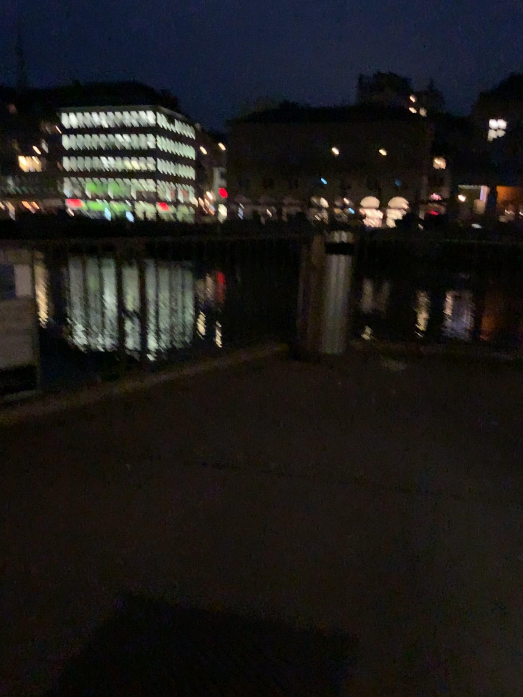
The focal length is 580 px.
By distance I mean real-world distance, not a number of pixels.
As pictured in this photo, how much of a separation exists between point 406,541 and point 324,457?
34.6 inches

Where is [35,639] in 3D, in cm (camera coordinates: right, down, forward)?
(-73, 97, 186)

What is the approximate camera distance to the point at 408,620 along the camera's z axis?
193cm

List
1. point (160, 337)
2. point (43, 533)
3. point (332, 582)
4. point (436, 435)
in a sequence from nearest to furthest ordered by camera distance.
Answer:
point (332, 582) < point (43, 533) < point (436, 435) < point (160, 337)

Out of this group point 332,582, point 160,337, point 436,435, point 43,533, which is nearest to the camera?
point 332,582

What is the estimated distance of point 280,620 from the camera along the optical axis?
1.94 m

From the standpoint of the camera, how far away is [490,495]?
2.79 m

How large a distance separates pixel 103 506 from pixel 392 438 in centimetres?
177

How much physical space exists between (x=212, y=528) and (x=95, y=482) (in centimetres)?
74

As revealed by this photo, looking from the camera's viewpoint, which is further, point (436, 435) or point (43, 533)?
point (436, 435)

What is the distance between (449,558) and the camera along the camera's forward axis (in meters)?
2.27

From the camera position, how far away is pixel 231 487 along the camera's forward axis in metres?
2.83

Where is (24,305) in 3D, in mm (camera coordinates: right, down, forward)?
(-1485, -226, 3631)

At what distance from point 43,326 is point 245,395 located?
4.88 feet

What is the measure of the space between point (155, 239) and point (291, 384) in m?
1.52

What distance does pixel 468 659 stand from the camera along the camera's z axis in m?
1.75

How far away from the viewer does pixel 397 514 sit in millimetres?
2605

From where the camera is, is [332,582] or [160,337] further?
[160,337]

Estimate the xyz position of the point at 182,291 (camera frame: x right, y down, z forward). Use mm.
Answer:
(-602, -383, 4461)

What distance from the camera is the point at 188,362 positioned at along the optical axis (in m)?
4.69

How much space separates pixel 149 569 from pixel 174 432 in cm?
139

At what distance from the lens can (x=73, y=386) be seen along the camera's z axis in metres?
3.94
